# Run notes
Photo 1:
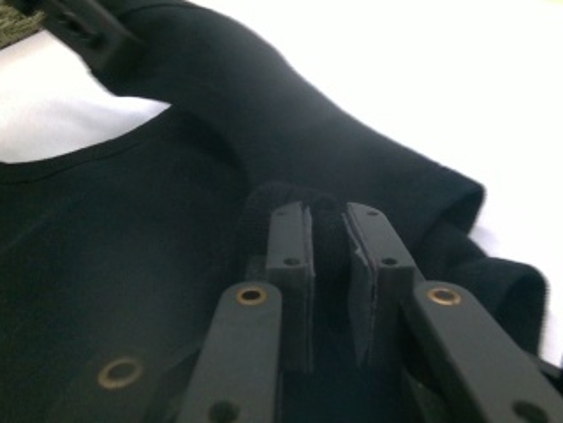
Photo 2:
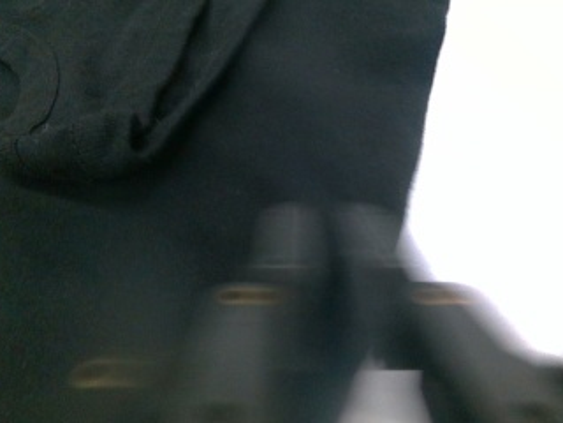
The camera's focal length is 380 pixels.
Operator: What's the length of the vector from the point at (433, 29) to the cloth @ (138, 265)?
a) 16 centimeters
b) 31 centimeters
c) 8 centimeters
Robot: a
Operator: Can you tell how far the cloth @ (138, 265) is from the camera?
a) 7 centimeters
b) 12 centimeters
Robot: b
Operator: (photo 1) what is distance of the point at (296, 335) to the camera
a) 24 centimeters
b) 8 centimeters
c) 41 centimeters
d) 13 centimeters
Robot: b
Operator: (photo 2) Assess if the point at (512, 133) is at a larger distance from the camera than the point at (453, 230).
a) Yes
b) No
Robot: a
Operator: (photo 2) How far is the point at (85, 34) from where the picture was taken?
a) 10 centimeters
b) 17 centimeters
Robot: b
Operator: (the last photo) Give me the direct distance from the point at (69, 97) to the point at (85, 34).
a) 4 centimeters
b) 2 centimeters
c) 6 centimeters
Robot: a
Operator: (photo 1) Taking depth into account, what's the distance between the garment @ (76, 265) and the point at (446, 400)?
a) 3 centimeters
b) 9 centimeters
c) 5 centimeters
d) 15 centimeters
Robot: d
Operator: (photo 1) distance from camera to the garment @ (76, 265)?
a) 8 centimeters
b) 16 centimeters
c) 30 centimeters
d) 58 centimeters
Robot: b
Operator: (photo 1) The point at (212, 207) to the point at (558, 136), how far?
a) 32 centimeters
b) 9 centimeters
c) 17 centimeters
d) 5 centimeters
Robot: c
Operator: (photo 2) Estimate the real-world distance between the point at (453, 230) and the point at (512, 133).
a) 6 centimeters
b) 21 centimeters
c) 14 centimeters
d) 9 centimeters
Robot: a
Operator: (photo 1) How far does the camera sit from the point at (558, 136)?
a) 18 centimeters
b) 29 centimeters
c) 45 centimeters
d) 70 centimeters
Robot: a
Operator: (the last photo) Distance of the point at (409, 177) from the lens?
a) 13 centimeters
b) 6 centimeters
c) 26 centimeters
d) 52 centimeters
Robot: a
